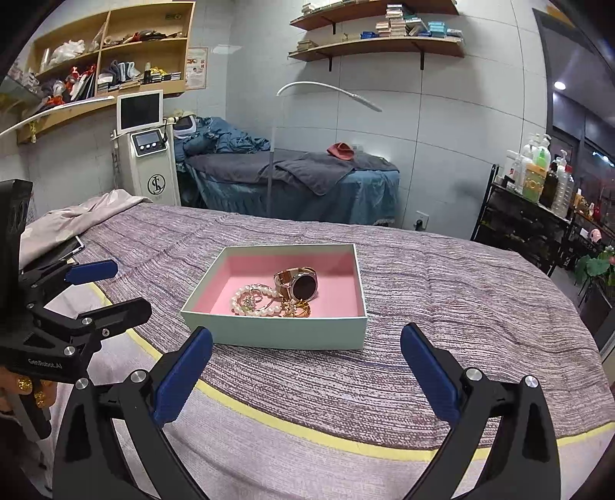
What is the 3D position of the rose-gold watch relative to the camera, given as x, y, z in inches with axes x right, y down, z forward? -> -0.5, 1.2, 11.6
